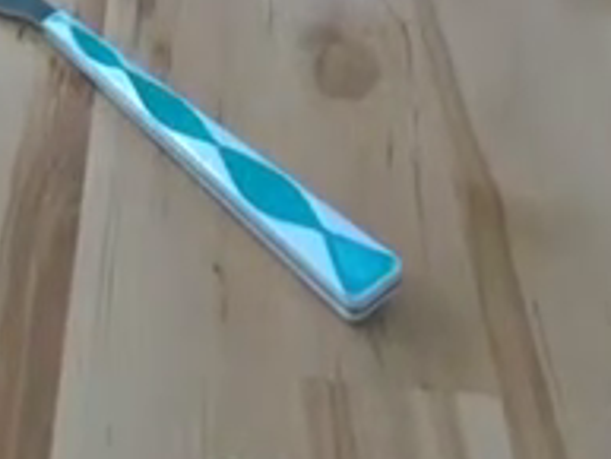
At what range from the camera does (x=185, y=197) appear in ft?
0.778

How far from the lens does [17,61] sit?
10.35 inches

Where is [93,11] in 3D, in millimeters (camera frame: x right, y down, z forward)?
(-59, -60, 285)

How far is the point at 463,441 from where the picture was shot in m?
0.201

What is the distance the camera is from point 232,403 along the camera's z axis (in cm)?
19.8

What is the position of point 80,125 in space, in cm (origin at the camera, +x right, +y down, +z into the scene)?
(-5.5, -2.5, 24.9)

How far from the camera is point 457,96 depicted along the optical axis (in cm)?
28.5

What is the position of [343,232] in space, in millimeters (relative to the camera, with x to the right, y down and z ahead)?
(7, 1, 223)

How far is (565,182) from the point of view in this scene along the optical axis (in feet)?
0.873

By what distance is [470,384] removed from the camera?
21.3cm

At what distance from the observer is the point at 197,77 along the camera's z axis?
0.891ft

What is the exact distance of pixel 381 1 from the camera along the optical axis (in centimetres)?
31.3
